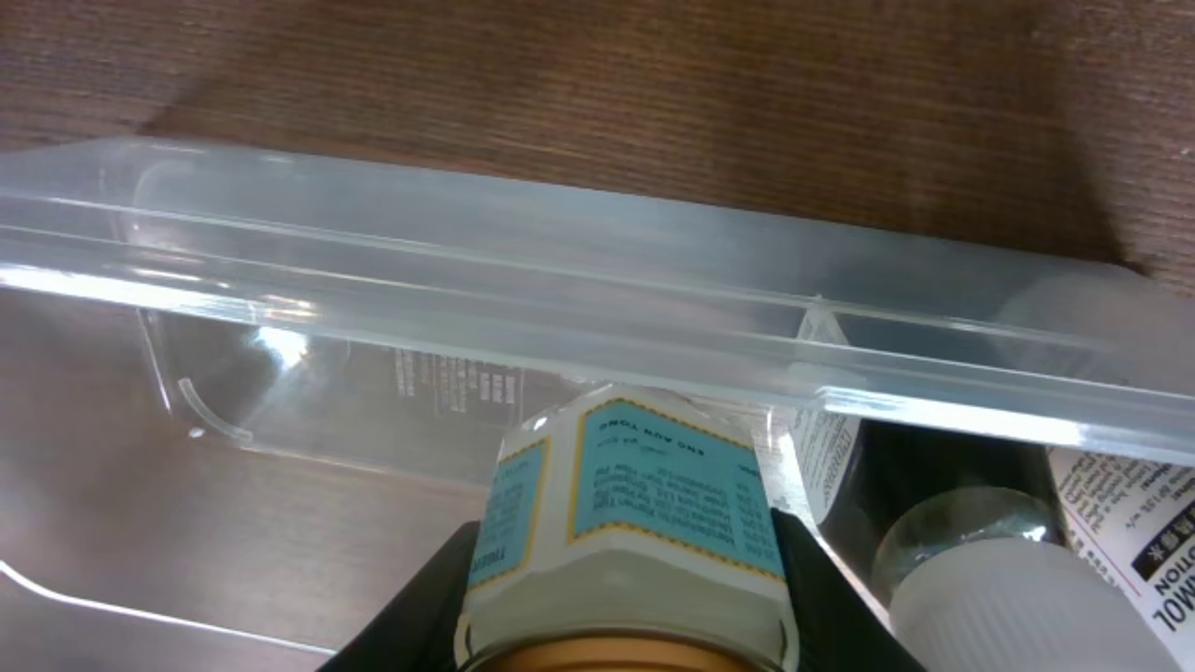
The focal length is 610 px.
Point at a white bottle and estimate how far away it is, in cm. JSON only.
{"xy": [628, 553], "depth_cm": 7.0}
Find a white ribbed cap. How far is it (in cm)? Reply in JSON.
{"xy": [1005, 607], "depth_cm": 7.9}
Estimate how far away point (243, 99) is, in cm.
16.7
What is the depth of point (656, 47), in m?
0.148
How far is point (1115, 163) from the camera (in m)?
0.147
